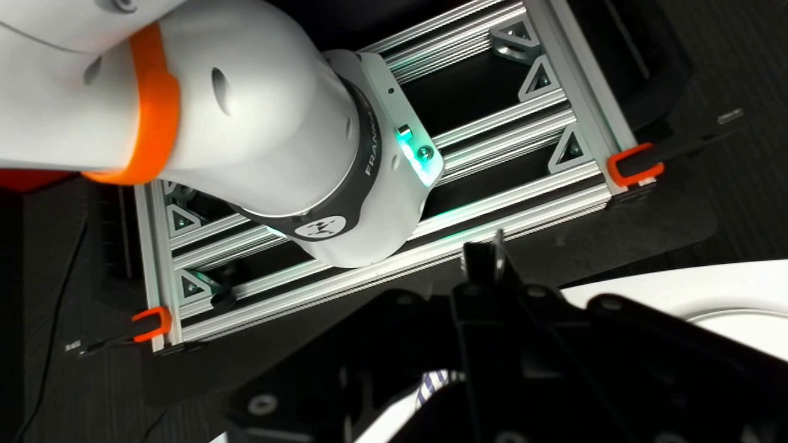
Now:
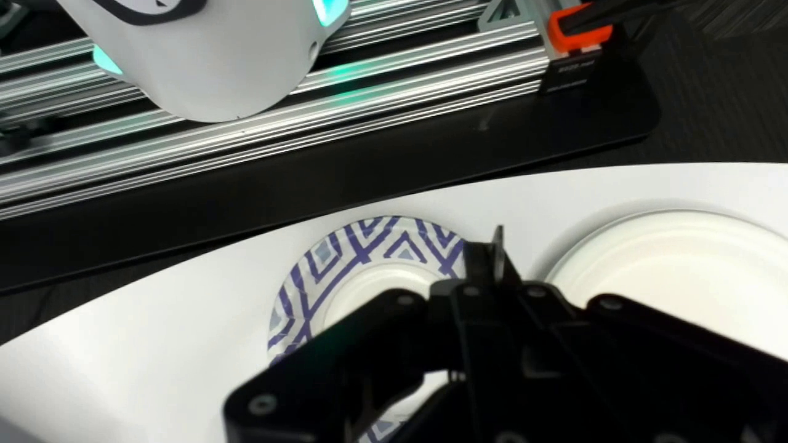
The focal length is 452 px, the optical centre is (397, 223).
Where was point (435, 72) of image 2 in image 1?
[517, 213]
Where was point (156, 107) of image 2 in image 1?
[314, 258]
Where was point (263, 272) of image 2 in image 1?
hidden
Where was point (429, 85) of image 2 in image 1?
[513, 225]
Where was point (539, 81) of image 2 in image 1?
[605, 204]
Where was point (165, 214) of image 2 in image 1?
[324, 329]
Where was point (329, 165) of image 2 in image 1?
[439, 283]
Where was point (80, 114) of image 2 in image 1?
[254, 256]
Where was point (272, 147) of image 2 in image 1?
[398, 280]
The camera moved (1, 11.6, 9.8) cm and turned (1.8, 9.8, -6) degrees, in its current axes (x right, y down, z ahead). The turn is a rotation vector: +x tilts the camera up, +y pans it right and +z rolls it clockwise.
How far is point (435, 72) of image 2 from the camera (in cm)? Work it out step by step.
In image 1: (517, 213)
Lens distortion: small
Corrected for the turn = (517, 213) rotated by (-1.8, -9.8, 6) degrees = (437, 236)
Parallax in y = 236 - 72 = 164 px
Pixels from centre = 236 - 223 = 13 px
Depth = (focal length * move down - pixels from centre * move ahead) / parallax = (452 * 11.6 - 13 * 9.8) / 164 = (5243.2 - 127.4) / 164 = 5115.8 / 164 = 31.2 cm
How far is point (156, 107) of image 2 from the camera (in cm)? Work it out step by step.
In image 1: (314, 258)
Lens distortion: small
Corrected for the turn = (314, 258) rotated by (-1.8, -9.8, 6) degrees = (226, 261)
Parallax in y = 261 - 107 = 154 px
Pixels from centre = 261 - 223 = 38 px
Depth = (focal length * move down - pixels from centre * move ahead) / parallax = (452 * 11.6 - 38 * 9.8) / 154 = (5243.2 - 372.4) / 154 = 4870.8 / 154 = 31.6 cm
